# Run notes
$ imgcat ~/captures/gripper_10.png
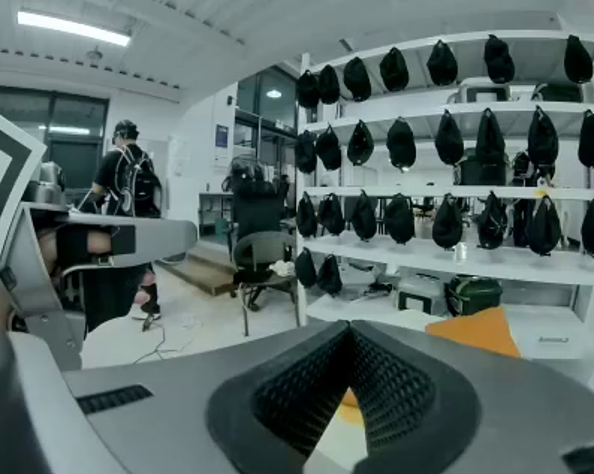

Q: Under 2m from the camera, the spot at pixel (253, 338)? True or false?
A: true
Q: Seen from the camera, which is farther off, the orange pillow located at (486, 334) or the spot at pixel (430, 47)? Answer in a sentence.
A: The spot at pixel (430, 47) sits farther back.
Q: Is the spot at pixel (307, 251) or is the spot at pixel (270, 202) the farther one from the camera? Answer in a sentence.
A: The spot at pixel (270, 202) is the more distant one.
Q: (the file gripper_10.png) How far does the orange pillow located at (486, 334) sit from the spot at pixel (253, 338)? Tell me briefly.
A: Estimated: 1.41m.
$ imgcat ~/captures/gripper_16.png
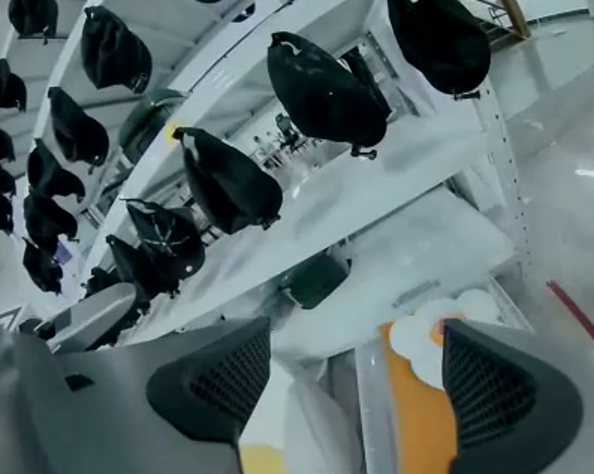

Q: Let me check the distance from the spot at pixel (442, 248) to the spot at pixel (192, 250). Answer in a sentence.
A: They're about 0.83m apart.
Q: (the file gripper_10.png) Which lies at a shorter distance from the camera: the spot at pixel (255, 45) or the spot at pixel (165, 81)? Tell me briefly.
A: Looks like the spot at pixel (255, 45).
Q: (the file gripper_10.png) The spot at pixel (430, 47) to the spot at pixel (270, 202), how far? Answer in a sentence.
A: I get 1.99m.
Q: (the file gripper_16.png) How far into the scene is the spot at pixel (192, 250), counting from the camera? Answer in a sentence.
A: It's 0.61m away.
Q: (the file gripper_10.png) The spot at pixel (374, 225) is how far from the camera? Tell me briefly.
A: Roughly 1.17m.
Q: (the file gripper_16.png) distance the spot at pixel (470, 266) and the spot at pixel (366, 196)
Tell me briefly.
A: Close to 0.46m.
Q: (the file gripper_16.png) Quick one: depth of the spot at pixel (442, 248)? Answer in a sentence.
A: It's 0.74m away.
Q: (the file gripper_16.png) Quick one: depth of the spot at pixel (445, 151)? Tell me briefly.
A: Estimated at 0.41m.
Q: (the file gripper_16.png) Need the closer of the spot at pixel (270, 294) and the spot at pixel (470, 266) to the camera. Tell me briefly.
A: Going with the spot at pixel (470, 266).
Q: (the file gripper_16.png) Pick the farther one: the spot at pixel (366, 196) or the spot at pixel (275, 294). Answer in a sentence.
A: The spot at pixel (275, 294) lies farther out.
